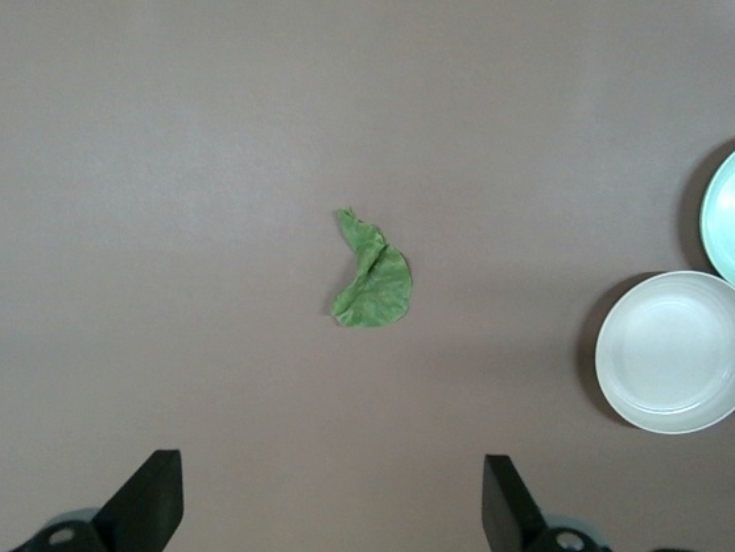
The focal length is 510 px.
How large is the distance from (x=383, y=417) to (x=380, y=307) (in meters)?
0.140

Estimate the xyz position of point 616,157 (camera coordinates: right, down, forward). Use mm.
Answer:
(293, -139, 602)

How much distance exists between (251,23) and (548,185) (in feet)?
1.288

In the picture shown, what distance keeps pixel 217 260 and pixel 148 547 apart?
20.12 inches

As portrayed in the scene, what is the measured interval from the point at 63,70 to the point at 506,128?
0.520 meters

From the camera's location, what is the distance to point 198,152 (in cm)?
60.4

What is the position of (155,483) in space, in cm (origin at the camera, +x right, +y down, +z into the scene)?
(-5.6, 5.5, 13.2)

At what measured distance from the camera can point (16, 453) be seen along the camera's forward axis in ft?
2.102

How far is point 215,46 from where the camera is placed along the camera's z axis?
592 mm

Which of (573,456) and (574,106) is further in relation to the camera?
(573,456)

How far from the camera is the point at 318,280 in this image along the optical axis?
0.618 m

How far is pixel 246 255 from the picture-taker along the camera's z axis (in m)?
0.615

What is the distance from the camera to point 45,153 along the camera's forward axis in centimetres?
60.4

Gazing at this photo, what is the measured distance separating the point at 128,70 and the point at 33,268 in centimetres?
26.5

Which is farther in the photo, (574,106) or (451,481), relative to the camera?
(451,481)

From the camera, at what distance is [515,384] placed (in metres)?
0.629

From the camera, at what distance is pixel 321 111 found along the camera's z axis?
23.57 inches

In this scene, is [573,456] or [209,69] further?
[573,456]

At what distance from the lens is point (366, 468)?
25.21 inches

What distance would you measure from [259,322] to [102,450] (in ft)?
0.866

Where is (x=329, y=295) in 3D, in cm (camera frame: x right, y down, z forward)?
(-4.6, 2.3, 61.9)
